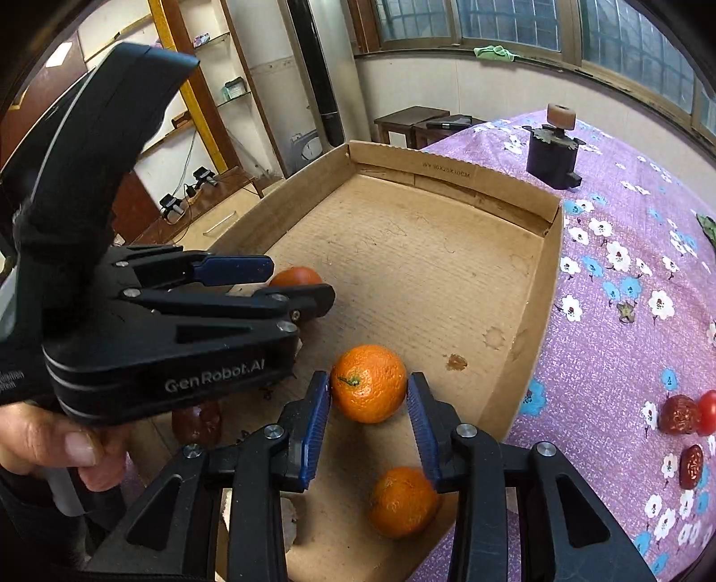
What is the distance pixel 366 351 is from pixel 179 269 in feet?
0.367

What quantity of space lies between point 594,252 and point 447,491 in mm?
223

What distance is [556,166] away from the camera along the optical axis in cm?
20.7

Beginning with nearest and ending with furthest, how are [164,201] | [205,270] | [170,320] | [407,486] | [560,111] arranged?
[170,320], [407,486], [205,270], [560,111], [164,201]

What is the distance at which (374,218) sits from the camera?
21.5cm

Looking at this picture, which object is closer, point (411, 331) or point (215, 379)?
point (215, 379)

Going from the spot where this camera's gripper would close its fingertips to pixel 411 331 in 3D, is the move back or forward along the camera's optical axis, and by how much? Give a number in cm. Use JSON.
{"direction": "forward", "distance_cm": 2.7}

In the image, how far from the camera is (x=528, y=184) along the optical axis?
0.165m

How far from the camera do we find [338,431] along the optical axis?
0.424 ft

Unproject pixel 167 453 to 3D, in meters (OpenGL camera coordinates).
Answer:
(-0.127, -0.093, -0.124)

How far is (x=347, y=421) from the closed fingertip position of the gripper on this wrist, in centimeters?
2.3

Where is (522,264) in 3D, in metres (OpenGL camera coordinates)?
(0.112, 0.031, -0.173)

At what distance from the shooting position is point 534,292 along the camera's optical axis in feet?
0.499

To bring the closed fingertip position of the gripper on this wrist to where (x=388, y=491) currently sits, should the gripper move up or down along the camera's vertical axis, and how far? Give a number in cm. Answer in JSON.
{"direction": "down", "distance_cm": 3.4}

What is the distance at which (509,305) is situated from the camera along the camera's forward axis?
0.516 ft

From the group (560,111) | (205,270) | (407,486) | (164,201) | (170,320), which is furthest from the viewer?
(164,201)

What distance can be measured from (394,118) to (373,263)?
1.417 m

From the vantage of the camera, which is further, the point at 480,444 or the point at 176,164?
the point at 176,164

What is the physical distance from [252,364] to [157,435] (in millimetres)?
139

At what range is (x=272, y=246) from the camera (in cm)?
21.6

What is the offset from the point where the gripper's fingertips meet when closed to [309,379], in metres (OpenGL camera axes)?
(-0.032, -0.003, -0.018)

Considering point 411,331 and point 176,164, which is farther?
point 176,164

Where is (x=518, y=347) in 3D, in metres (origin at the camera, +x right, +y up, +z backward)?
(0.083, -0.021, -0.132)

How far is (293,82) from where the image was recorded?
1.371 m

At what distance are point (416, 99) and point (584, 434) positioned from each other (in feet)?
5.894

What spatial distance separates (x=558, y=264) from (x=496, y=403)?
85 millimetres

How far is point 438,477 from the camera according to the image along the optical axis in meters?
0.065
